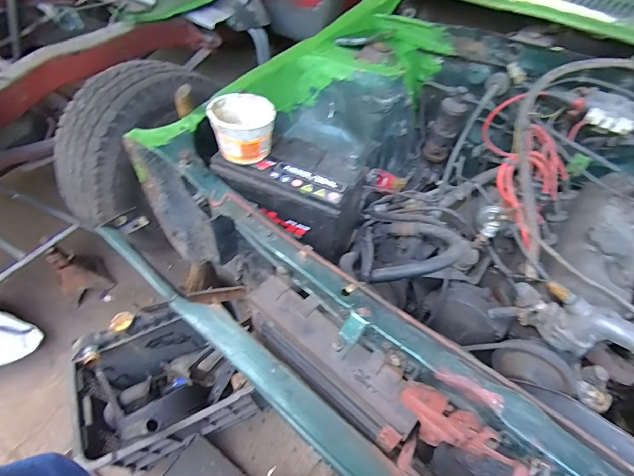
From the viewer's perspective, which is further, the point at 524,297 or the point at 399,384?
the point at 524,297

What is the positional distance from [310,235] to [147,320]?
750 mm

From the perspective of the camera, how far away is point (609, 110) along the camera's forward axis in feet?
2.164

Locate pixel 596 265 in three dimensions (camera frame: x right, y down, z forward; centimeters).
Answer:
(43.6, 4.4, 56.1)

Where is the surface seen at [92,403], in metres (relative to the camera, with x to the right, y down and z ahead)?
(-0.717, 0.532, 1.242)

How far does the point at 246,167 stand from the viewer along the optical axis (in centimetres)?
60.1

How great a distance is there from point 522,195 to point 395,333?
1.248ft

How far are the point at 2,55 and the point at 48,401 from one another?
178.3 centimetres

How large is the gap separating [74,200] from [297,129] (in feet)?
3.422

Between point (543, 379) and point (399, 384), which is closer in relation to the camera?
point (399, 384)

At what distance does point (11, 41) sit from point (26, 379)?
5.636 ft

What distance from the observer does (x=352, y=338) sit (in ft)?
1.511

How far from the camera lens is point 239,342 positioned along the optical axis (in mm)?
571

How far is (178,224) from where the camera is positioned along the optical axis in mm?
797

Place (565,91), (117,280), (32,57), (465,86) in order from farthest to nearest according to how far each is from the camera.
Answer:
(117,280) > (32,57) > (465,86) > (565,91)

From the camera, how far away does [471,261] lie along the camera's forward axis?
0.721 meters

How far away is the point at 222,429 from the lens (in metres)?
1.288

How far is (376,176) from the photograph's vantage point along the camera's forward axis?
882mm

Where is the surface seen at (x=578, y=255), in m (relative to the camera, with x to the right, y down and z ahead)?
(0.429, 0.029, 0.590)

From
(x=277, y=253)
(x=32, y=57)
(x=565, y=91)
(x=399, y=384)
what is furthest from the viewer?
(x=32, y=57)

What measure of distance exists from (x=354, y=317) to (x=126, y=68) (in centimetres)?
137.7

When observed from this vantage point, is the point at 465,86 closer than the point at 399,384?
No

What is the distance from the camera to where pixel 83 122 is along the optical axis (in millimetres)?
1267
